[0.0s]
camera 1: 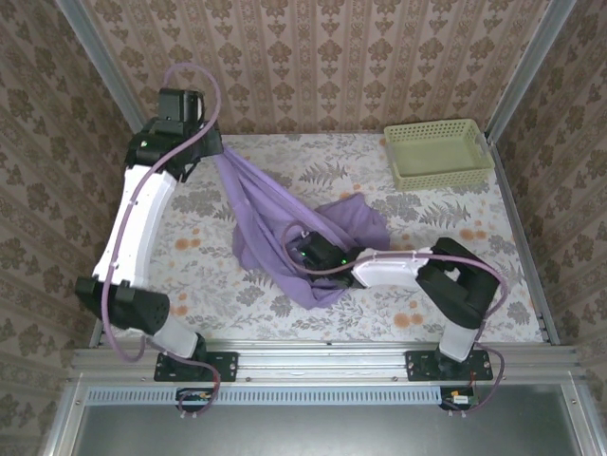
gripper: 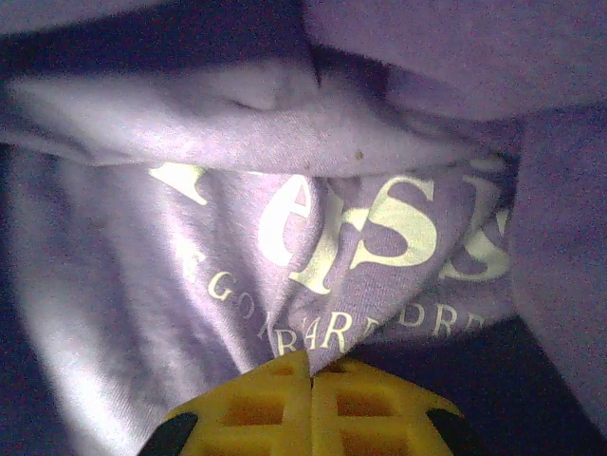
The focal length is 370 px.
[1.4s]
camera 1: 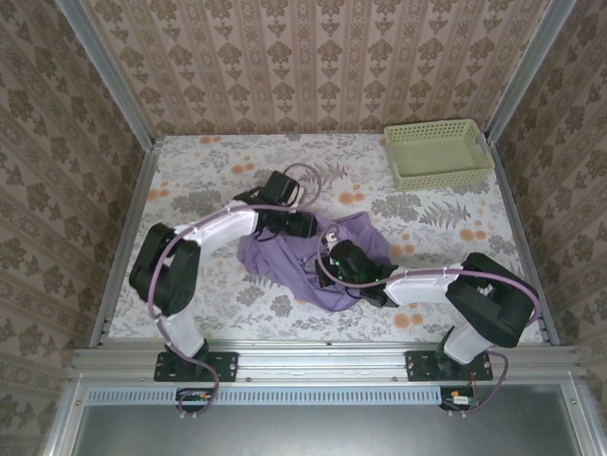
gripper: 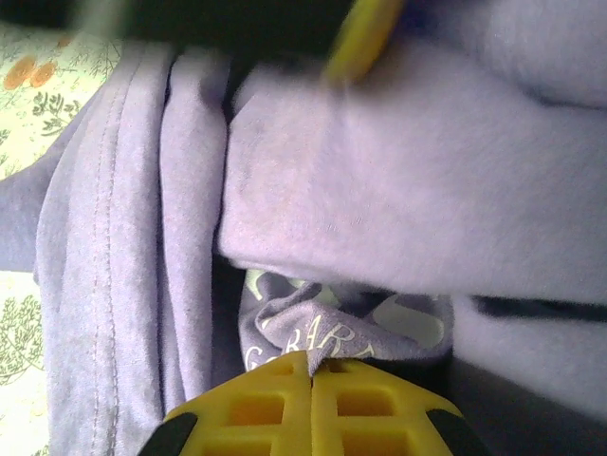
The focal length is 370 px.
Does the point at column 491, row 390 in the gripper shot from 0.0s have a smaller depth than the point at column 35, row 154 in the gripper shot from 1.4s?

yes

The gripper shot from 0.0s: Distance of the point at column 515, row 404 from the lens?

about 8.9 cm

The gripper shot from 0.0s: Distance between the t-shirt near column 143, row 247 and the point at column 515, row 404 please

about 11.0 cm

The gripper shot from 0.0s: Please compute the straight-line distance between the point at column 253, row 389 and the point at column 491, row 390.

about 5.9 cm

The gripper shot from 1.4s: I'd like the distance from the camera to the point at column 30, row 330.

about 20.6 cm

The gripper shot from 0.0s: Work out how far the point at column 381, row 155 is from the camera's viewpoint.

about 7.8 cm

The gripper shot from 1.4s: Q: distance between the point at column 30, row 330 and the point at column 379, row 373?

about 21.6 cm

